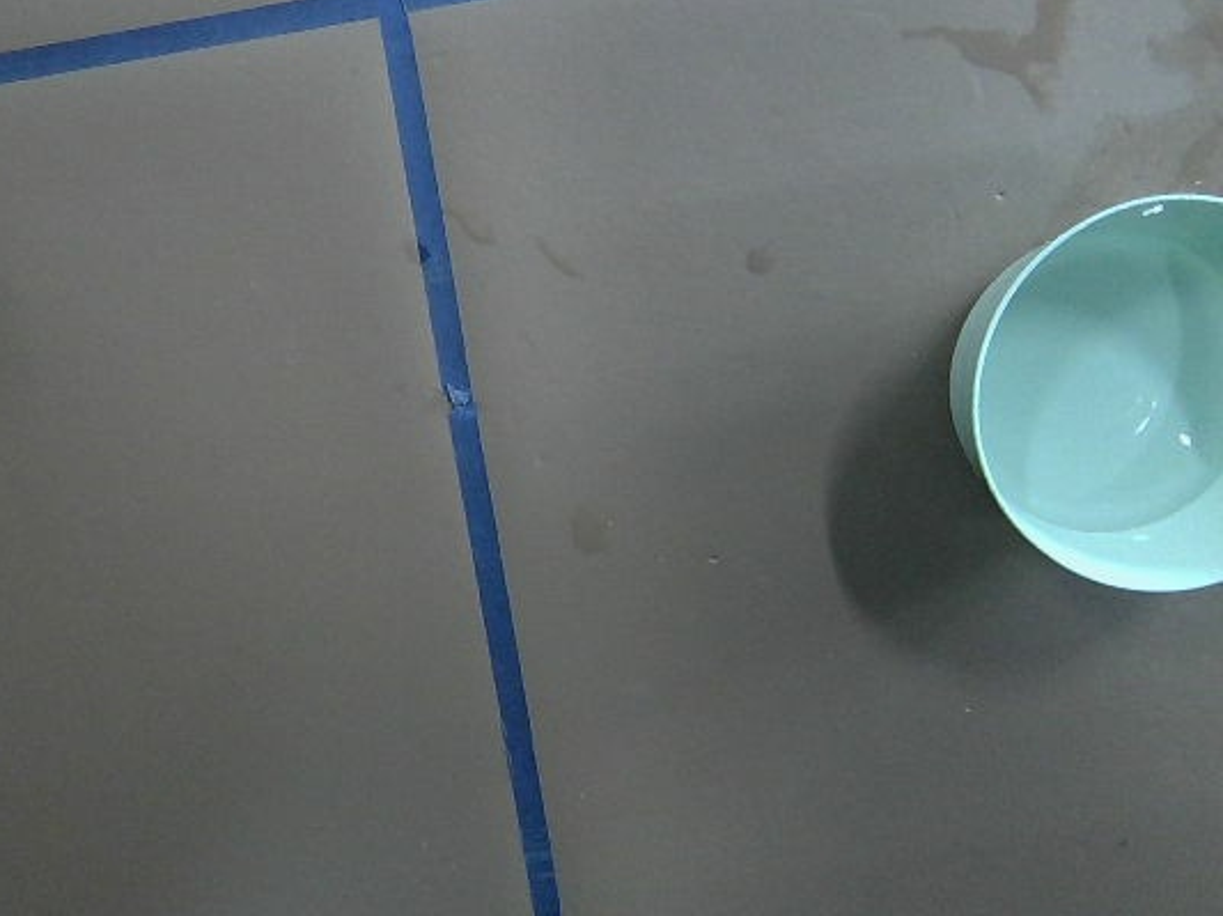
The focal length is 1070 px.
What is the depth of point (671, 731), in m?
0.373
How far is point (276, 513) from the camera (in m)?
0.366
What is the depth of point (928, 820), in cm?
37.6
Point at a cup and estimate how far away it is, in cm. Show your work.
Location: (1088, 359)
Edge pixels: (1086, 221), (1086, 575)
Span in the image = 575 - 221 = 354 px
Real span ~ 11.4 cm
Depth = focal length * real span / span in the image = 1070 * 11.4 / 354 = 34.5 cm
